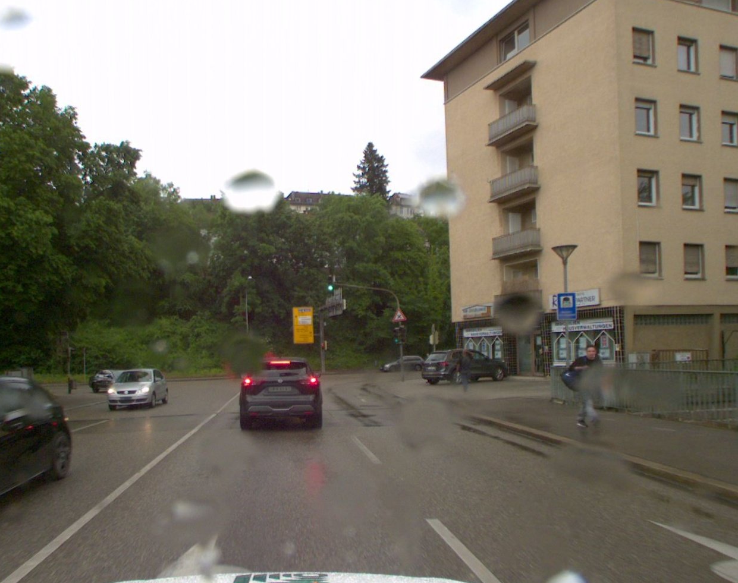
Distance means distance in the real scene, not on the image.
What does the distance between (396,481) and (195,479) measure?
2.53m

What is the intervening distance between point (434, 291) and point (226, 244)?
22.8 metres

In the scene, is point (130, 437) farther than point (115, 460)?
Yes

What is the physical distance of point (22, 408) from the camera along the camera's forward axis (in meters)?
5.91

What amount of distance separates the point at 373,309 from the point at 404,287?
7987 mm

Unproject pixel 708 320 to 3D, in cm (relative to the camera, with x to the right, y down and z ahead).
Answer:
(1403, 138, 2729)

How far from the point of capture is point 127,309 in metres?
25.1

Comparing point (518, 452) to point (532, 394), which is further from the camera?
point (532, 394)

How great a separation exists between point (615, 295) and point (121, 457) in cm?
2168

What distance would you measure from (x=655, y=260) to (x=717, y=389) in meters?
15.8

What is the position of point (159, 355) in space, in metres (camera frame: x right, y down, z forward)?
(-22.32, 6.60, 57.92)

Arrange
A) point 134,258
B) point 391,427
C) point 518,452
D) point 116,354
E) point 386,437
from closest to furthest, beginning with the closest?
point 518,452, point 386,437, point 391,427, point 134,258, point 116,354

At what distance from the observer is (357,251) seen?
6484 cm

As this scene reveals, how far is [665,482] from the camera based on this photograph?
730 centimetres

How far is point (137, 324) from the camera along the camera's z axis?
6528 centimetres

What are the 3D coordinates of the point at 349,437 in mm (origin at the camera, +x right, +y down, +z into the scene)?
(-426, 2761, 10895)

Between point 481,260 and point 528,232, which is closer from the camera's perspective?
point 528,232

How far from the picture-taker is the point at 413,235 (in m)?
72.0

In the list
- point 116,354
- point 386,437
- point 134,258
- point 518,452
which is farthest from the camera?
point 116,354

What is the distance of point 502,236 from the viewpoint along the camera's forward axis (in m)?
30.3

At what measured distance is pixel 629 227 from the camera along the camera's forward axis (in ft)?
82.8

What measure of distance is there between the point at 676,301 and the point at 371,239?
45060 millimetres

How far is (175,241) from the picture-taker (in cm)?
6491
